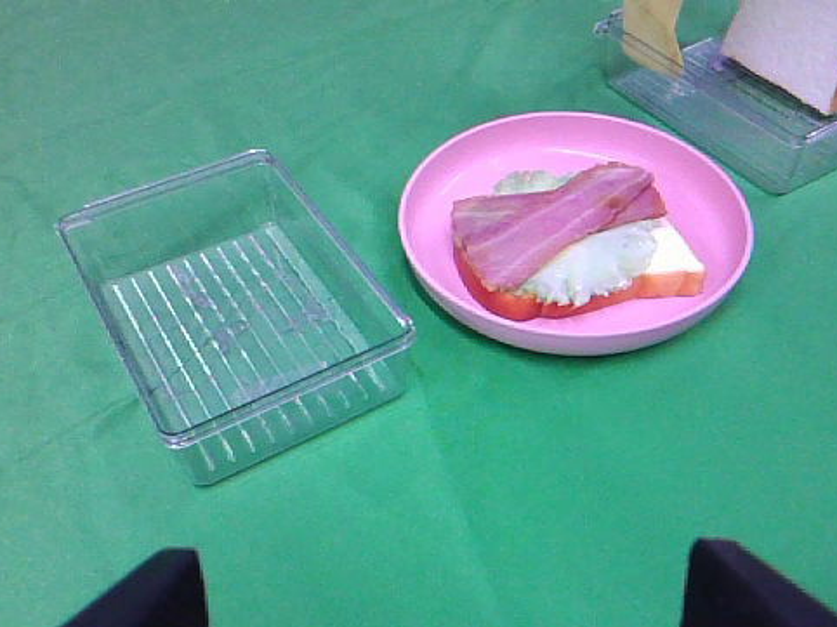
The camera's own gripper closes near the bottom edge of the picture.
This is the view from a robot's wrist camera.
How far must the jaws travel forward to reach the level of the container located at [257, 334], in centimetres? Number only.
37.4

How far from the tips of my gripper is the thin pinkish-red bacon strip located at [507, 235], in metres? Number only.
0.405

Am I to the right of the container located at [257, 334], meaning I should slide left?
yes

